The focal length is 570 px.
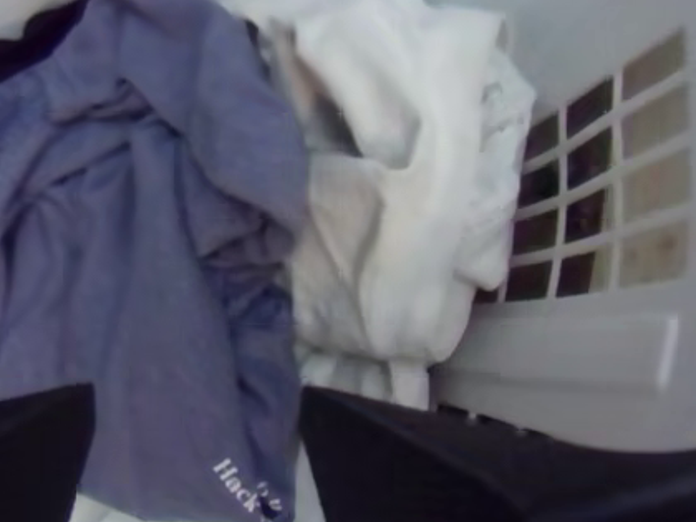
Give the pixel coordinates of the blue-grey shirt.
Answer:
(118, 277)

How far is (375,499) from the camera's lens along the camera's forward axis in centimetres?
7.7

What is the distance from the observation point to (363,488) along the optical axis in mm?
81

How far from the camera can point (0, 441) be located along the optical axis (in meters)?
0.058

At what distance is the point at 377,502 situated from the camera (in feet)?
0.249

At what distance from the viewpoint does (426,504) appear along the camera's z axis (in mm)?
64

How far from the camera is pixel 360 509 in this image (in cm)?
8.1

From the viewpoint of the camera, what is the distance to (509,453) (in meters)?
0.062
